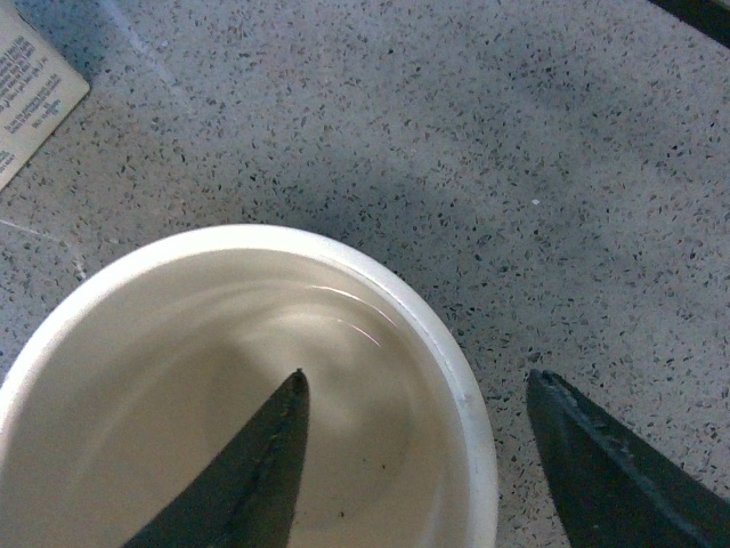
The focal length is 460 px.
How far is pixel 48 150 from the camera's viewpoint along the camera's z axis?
0.191 meters

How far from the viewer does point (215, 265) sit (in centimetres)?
10.2

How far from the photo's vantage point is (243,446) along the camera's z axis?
7.6 cm

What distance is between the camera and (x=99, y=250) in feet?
0.598

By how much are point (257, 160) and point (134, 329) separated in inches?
4.04

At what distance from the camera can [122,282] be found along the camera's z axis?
9.2cm

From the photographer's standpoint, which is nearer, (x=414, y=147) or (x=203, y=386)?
(x=203, y=386)

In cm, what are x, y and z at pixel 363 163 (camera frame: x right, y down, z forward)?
(-0.1, -4.8, 18.7)

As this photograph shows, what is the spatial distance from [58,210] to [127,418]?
112 mm

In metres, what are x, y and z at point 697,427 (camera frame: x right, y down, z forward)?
(0.121, 0.054, 0.165)

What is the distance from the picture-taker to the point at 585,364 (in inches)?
6.69

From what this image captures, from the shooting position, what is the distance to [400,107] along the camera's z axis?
0.192 meters

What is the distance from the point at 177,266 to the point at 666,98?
0.204 m

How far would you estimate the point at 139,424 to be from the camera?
0.413 ft

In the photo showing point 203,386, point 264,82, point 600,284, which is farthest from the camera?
point 264,82

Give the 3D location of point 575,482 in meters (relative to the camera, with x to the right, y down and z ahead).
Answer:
(0.039, 0.037, 0.083)

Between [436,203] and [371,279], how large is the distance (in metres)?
0.101

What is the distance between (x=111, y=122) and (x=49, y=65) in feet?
0.094

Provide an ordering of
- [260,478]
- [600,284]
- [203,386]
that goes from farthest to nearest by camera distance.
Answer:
[600,284], [203,386], [260,478]

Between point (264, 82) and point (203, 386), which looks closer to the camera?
point (203, 386)

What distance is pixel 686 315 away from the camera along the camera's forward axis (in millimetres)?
172

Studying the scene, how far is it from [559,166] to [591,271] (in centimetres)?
4.5
